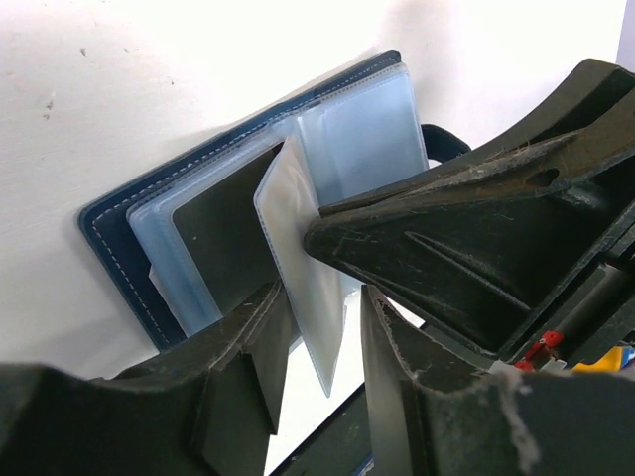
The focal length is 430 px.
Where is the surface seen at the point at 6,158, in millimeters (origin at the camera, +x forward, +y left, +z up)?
(112, 79, 20)

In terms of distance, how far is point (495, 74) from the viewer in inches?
11.74

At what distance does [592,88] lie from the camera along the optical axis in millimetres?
141

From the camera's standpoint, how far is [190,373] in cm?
7.2

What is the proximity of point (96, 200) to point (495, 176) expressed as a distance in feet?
0.408

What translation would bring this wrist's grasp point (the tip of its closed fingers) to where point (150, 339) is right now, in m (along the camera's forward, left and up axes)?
(0.004, 0.061, -0.018)

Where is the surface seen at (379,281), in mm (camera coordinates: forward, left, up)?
(152, -22, -15)

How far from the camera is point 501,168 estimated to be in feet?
0.457

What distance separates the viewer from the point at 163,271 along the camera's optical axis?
0.144 metres

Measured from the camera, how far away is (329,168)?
0.185 m

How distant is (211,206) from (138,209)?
2.4 centimetres

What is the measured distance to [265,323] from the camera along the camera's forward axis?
105mm

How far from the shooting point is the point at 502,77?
1.011 feet

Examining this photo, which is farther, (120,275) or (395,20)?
(395,20)

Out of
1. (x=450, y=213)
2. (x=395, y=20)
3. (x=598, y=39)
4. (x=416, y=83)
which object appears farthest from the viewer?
(x=598, y=39)

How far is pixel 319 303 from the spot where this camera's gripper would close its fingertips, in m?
0.017

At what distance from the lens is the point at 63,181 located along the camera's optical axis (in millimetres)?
122

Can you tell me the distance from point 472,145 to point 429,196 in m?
0.180

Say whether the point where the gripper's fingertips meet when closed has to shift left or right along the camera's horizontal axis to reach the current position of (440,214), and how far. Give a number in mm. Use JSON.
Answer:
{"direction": "right", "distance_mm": 37}

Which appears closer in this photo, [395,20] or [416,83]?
[395,20]

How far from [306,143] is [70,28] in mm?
86

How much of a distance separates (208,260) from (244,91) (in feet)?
0.203

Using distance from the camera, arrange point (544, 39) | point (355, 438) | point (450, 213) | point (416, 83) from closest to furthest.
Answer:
point (450, 213) → point (416, 83) → point (355, 438) → point (544, 39)

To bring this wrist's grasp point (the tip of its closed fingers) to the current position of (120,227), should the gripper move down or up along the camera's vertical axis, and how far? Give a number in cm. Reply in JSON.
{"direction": "up", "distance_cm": 2.1}

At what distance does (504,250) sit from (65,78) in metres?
0.138

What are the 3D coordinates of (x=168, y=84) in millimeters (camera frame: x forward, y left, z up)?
(137, 47, 48)
